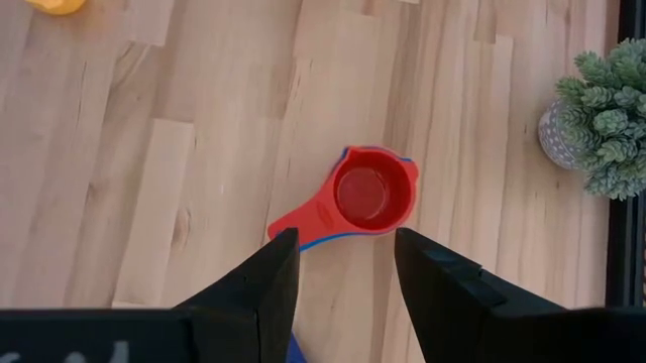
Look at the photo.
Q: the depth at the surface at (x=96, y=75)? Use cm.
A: 34.3 centimeters
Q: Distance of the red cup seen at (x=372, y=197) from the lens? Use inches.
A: 13.5 inches
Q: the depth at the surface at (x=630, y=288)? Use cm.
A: 35.6 centimeters
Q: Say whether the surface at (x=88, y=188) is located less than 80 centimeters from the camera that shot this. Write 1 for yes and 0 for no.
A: 1
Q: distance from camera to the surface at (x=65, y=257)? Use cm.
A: 32.3 centimeters
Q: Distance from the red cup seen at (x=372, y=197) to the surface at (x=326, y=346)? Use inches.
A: 6.4 inches
